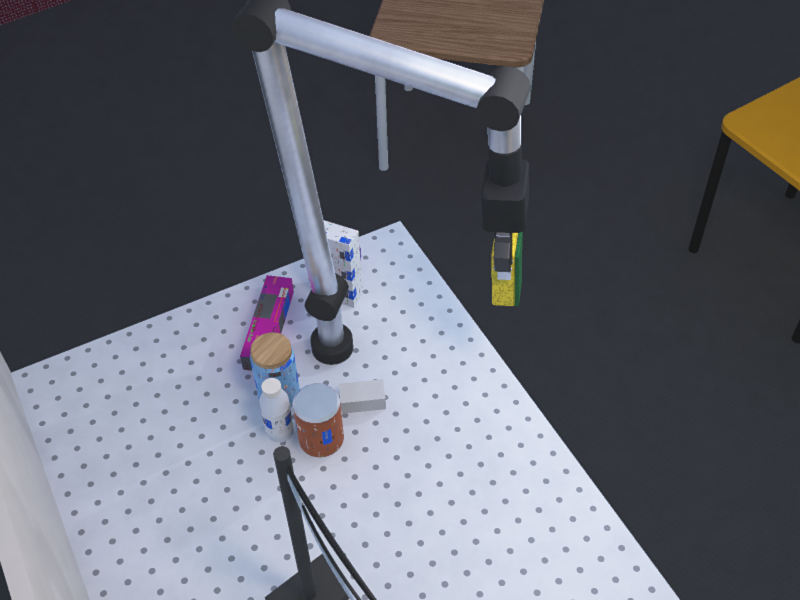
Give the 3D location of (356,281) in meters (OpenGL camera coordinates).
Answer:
(-0.077, 0.033, -1.841)

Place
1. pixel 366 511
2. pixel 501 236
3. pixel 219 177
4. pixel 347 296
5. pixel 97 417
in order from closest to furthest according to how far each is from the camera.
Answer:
1. pixel 501 236
2. pixel 366 511
3. pixel 97 417
4. pixel 347 296
5. pixel 219 177

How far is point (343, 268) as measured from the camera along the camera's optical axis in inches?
70.88

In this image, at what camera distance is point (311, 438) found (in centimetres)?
162.9

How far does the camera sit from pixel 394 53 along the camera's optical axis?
1288 mm

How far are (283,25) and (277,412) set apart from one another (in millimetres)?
621

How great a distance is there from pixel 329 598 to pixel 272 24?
2.648ft

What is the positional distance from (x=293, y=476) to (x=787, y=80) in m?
2.69

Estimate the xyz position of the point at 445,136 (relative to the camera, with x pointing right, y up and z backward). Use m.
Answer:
(0.140, 0.505, -3.204)

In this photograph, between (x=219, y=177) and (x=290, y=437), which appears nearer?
(x=290, y=437)

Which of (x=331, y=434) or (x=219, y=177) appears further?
(x=219, y=177)

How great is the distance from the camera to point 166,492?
5.380ft

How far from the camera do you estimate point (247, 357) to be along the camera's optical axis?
1.76m

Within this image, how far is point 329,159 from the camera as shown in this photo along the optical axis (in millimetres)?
3146

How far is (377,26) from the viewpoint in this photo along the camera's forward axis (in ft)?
9.20

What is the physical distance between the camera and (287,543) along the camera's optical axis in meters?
1.58

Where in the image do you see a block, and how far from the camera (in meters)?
(362,396), 1.713 meters

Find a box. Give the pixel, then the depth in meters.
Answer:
(268, 313), 1.819 meters

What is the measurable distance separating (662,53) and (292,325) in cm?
210.6
